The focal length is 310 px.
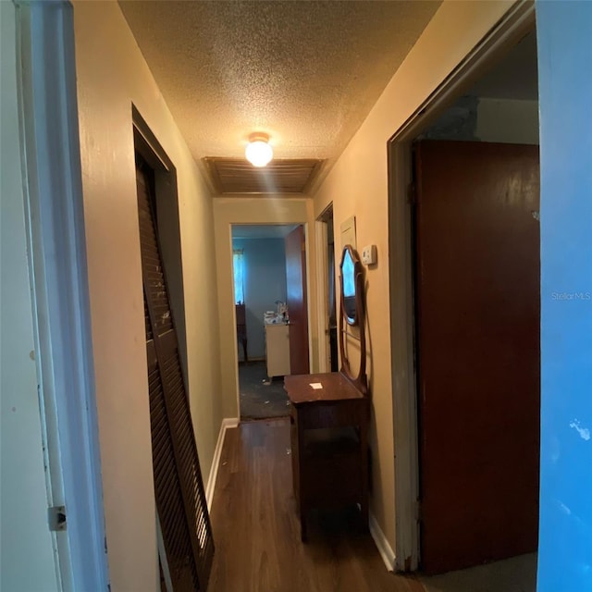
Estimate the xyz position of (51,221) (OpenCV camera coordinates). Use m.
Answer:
(-0.46, -0.14, 0.59)

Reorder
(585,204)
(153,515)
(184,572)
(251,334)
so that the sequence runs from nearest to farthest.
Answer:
1. (585,204)
2. (153,515)
3. (184,572)
4. (251,334)

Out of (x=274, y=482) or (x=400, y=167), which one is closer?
(x=400, y=167)

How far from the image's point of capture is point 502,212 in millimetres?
1447

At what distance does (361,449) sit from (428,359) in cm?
70

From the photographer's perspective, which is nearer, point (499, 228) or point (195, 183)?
point (499, 228)

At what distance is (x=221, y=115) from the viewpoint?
5.18 ft

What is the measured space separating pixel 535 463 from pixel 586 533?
1.27m

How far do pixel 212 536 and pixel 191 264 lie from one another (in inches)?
60.7

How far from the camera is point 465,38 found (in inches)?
35.6

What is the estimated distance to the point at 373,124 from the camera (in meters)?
1.59

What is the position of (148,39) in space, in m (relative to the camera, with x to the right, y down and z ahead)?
(-0.51, -0.88, 1.08)

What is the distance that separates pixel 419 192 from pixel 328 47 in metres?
0.68

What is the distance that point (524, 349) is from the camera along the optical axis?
149 centimetres

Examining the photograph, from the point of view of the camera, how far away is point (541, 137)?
60 centimetres

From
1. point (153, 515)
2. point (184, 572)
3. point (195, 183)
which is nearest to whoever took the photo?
point (153, 515)

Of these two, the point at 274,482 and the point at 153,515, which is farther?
the point at 274,482

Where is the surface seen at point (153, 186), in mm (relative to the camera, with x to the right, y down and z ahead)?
(-728, -558, 1592)

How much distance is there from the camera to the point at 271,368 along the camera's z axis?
4.51 meters

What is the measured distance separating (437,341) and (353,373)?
2.47ft

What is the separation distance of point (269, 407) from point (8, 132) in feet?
11.3

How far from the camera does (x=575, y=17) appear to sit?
526 mm

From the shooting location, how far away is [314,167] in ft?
8.02
